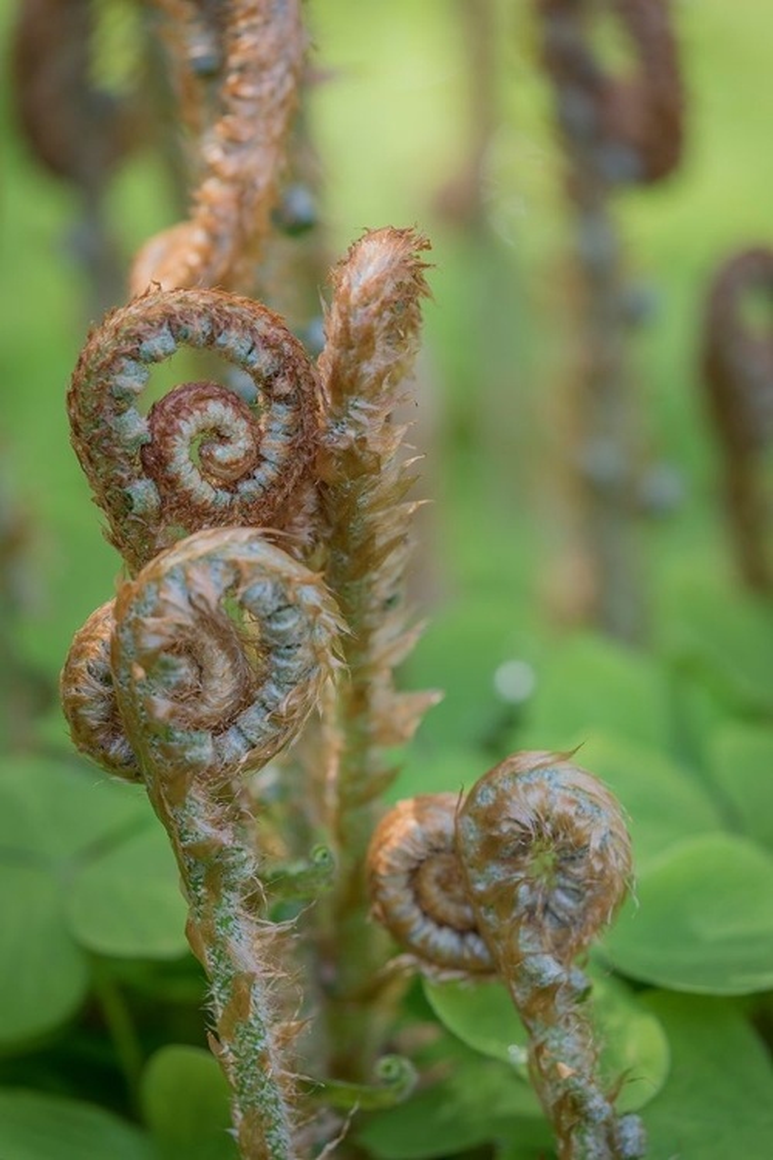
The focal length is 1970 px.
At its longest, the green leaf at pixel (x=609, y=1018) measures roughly 1.3 inches.
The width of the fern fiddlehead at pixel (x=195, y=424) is 1.1 inches.
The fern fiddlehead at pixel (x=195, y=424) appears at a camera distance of 8.8 inches.
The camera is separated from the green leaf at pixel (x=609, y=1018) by 10.3 inches.
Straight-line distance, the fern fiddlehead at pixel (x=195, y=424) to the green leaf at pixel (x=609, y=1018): 3.9 inches.
